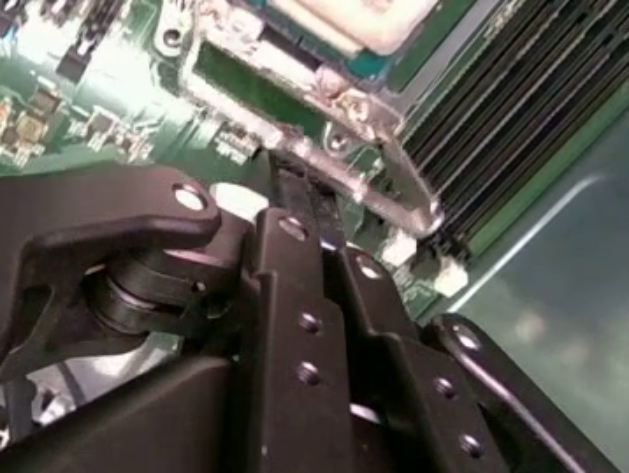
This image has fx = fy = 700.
Point 380,51 is more remote from the camera than point 215,313 by 6.8 centimeters.
Point 461,88 is more remote from the camera than point 139,429 by 12.8 centimeters.
Point 608,136 is more remote from the camera than point 281,350 by 12.6 centimeters.
From the lens, the lowered cpu cover at 262,57 is about 18.4 centimeters away.
Measured point to point, the lowered cpu cover at 262,57 and point 281,350 are 11.7 centimeters apart.
Point 489,67 has a depth from the camera of 19.6 centimeters.
Going straight from point 608,136 to point 489,67 covers 4.3 centimeters.
